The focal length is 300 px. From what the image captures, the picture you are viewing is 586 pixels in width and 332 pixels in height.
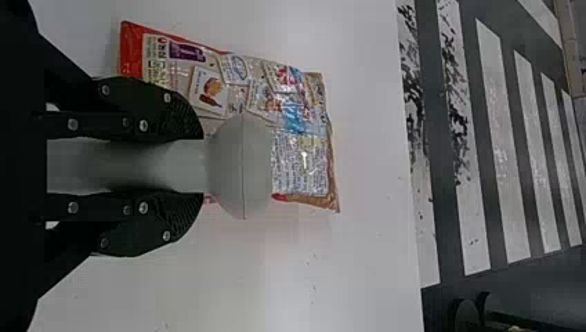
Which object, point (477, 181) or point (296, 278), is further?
point (477, 181)

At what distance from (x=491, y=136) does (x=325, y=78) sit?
2.770m

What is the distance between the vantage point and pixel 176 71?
0.795 feet

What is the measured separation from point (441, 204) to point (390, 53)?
171.3cm

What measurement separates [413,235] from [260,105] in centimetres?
34.6

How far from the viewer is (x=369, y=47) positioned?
19.05 inches

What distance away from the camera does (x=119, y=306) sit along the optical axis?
0.236m

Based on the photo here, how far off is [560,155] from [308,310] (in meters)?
4.917

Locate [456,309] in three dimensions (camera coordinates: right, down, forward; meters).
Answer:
(0.992, 0.901, 1.856)

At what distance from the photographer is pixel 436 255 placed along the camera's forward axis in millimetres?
1847

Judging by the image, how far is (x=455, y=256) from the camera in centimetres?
197.7

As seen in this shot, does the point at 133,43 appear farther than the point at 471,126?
No

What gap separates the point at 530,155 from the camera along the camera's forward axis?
3.163m

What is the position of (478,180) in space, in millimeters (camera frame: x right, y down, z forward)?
(1426, 125, 2349)

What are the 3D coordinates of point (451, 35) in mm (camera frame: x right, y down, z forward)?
(1258, -1061, 2442)

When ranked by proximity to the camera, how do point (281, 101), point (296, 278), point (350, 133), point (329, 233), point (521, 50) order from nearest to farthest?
point (281, 101)
point (296, 278)
point (329, 233)
point (350, 133)
point (521, 50)

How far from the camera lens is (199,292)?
0.274 metres

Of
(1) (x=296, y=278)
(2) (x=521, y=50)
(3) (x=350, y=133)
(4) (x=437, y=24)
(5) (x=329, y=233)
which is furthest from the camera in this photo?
(2) (x=521, y=50)

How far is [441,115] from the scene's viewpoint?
2.149 m

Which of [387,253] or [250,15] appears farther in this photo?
[387,253]

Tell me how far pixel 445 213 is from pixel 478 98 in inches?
48.28

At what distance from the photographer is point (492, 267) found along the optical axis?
228.0 centimetres

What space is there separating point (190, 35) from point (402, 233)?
39.6cm
